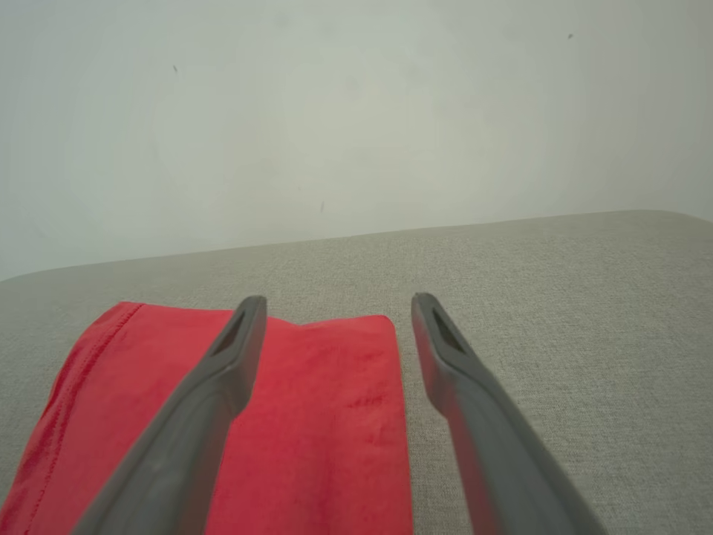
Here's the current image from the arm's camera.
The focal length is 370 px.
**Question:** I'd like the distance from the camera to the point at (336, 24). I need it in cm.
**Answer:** 52.9 centimeters

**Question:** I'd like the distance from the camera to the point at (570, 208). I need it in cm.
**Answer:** 60.0 centimeters

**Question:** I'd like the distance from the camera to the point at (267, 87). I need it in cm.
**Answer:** 56.9 centimeters

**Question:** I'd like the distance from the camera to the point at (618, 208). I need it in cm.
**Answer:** 59.2 centimeters

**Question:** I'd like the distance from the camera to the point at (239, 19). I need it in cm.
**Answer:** 53.6 centimeters

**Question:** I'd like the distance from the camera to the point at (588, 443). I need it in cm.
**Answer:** 18.3 centimeters

